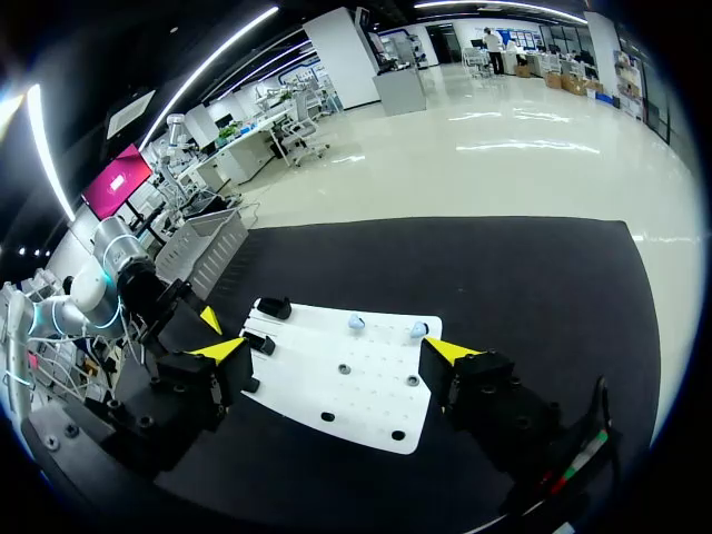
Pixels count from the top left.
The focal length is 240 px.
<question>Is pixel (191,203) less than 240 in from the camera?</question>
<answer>Yep</answer>
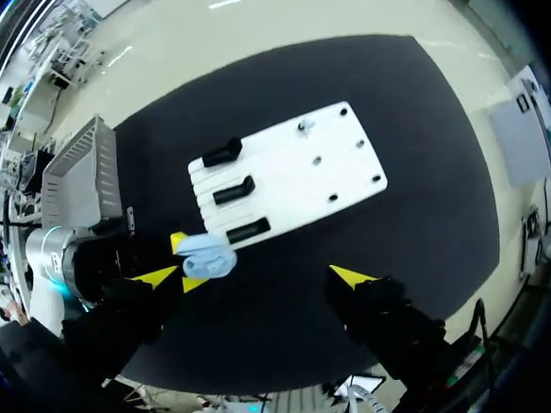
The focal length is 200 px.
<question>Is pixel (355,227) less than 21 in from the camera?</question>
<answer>Yep</answer>
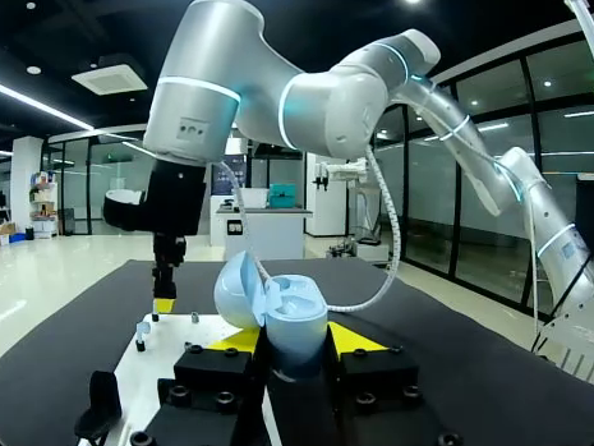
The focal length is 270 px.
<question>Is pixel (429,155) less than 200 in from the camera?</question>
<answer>Yep</answer>
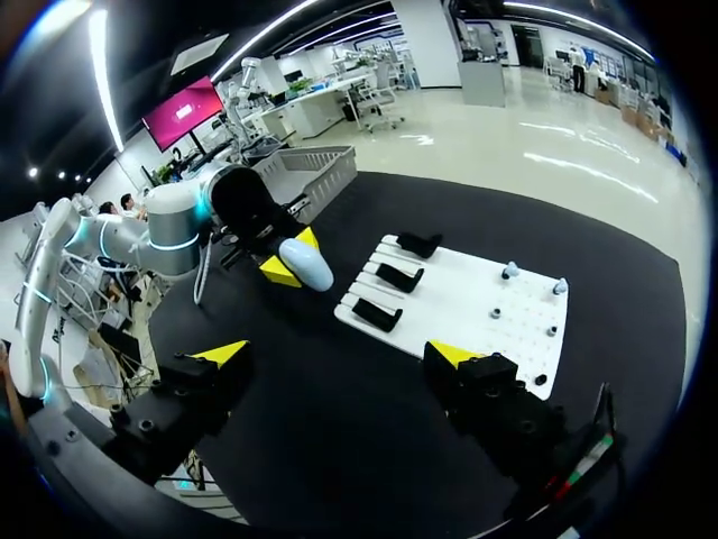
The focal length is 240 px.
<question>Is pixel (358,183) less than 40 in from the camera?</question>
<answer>Yep</answer>
